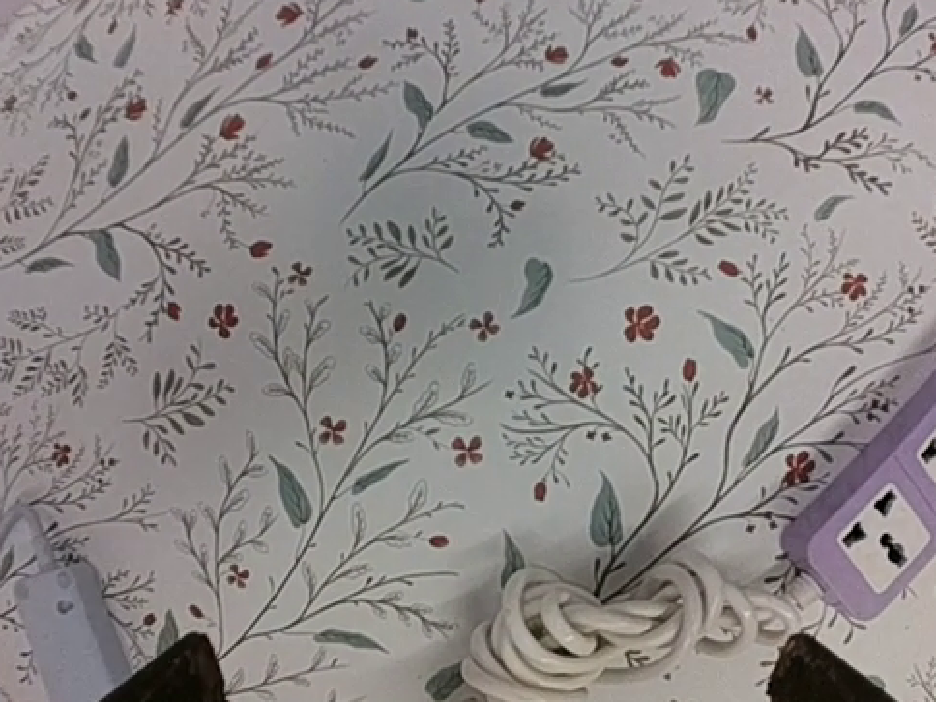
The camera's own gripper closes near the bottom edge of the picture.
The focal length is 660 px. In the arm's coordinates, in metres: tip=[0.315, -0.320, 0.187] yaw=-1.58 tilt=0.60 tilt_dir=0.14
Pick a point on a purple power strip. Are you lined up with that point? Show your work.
Purple power strip: at (894, 507)
Going straight down, the gripper lands at: (539, 533)
Offset right in the picture ~ 0.147 m
Offset up in the picture ~ 0.009 m
Picture right, in the arm's axes = (cos(yaw), sin(yaw)) = (cos(-1.58), sin(-1.58)) = (-0.009, -1.000)
Picture up, in the arm's axes = (-sin(yaw), cos(yaw)) = (1.000, -0.009)
Move = offset right * picture right + offset up * picture up = 0.147 * (-0.009, -1.000) + 0.009 * (1.000, -0.009) = (0.008, -0.147) m
Goal = tip + move = (0.315, -0.320) + (0.008, -0.147) = (0.323, -0.467) m
Distance to move = sqrt(0.008**2 + (-0.147)**2) = 0.147 m
Lined up (within 0.02 m)? 0.147 >= 0.02, so no
